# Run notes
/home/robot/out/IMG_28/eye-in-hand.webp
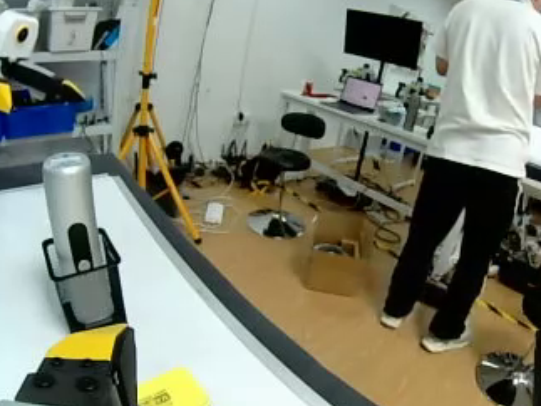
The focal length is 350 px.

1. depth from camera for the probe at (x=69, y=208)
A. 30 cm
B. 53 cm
A.
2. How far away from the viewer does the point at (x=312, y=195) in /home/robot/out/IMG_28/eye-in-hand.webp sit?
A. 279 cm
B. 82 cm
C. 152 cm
A.
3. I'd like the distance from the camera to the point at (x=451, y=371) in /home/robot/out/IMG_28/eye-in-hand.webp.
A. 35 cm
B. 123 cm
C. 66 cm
B.
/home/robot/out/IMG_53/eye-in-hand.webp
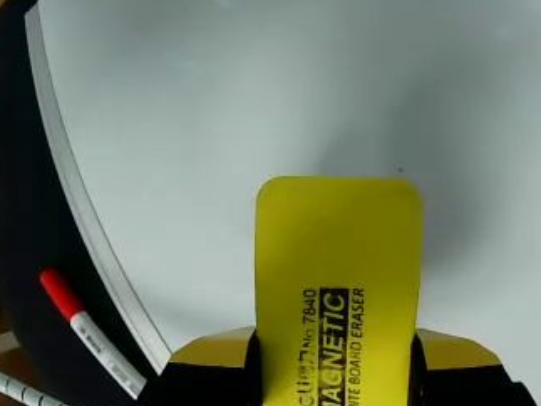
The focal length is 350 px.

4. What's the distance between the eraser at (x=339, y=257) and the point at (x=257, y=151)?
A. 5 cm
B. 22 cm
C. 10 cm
C.
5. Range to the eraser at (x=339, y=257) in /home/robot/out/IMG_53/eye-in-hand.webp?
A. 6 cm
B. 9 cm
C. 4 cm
B.
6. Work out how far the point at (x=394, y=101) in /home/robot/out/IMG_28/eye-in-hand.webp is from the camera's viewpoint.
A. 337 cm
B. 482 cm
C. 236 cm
C.
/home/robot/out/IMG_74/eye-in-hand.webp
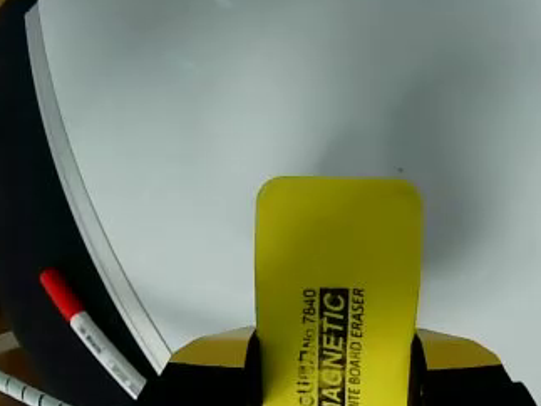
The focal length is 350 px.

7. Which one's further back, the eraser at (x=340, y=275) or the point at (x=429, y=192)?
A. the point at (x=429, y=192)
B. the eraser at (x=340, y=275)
A.
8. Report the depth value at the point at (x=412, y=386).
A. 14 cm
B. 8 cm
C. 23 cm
B.
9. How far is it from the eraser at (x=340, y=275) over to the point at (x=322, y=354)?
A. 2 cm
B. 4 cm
A.
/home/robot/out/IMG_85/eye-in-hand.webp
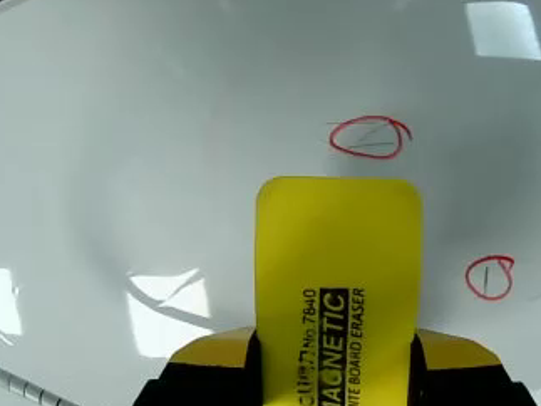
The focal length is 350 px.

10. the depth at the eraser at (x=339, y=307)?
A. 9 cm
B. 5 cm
A.
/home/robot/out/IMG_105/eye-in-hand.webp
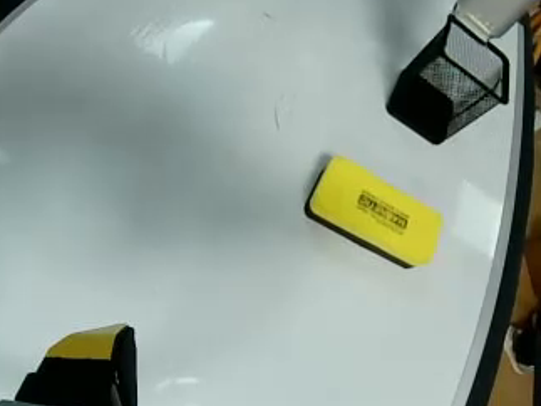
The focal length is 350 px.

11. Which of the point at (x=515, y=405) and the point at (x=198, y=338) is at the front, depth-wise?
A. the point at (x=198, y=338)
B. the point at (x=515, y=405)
A.
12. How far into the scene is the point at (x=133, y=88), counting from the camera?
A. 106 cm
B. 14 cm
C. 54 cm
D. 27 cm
D.
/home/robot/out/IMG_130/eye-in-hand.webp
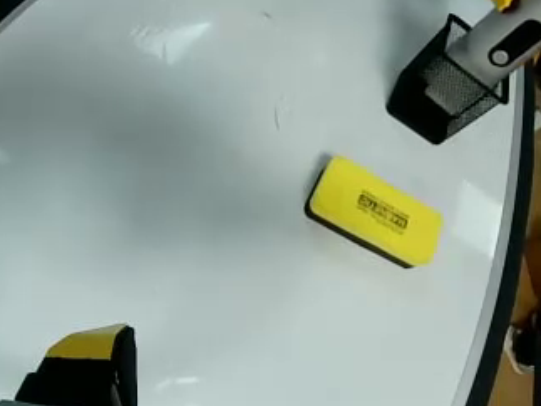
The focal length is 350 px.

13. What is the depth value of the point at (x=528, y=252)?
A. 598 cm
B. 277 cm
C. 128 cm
C.
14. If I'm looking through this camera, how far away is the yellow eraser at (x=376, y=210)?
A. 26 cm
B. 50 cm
A.
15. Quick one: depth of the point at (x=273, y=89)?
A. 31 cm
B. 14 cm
A.
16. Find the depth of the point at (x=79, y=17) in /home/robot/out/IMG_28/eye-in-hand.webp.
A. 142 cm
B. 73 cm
A.
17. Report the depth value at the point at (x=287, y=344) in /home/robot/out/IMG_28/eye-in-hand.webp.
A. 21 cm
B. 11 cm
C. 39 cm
C.
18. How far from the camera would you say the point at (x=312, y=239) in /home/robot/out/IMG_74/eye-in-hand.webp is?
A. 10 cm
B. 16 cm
A.
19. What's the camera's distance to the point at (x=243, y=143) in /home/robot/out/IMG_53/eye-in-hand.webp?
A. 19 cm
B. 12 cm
A.
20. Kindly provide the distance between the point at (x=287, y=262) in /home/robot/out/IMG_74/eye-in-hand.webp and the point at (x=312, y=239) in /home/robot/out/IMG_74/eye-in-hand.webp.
1 cm
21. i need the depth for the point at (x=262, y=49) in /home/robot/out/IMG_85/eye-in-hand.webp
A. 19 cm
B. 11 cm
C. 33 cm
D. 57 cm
A.
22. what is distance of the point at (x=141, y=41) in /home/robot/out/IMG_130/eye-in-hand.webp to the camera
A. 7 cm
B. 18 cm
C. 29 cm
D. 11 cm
C.
